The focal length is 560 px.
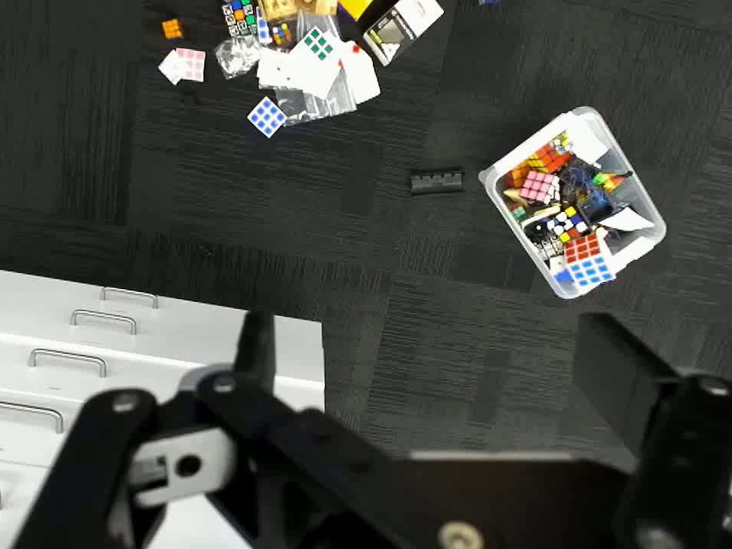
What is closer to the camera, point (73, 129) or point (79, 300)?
point (79, 300)

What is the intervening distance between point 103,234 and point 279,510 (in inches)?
49.45

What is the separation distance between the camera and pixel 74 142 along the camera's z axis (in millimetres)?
1144

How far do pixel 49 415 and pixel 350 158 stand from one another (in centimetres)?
78.0

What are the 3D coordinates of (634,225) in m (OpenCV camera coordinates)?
(0.552, -0.102, 1.205)

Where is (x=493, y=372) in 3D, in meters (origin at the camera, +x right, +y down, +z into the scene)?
(0.312, 0.242, 1.409)

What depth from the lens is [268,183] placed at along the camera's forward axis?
1.213 meters

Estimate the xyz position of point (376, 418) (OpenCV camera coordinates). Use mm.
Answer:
(24, 363, 1415)

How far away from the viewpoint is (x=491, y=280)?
52.59 inches

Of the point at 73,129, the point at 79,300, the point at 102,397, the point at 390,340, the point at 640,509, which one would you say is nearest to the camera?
the point at 640,509

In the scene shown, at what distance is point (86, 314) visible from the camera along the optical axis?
0.937 m

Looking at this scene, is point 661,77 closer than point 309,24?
No

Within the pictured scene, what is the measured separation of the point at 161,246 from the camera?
4.033ft

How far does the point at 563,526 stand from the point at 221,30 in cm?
119.3

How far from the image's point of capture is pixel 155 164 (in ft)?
3.855

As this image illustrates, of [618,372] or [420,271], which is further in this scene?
[420,271]

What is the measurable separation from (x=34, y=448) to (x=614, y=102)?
1235 millimetres

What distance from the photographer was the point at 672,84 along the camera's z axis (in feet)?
4.057

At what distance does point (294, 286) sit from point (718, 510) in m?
1.228

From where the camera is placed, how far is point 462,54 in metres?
1.174

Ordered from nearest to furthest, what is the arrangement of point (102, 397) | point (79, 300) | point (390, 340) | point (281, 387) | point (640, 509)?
point (640, 509) → point (102, 397) → point (281, 387) → point (79, 300) → point (390, 340)

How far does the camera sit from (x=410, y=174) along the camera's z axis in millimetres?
1239

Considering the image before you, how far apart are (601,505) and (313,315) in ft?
4.066
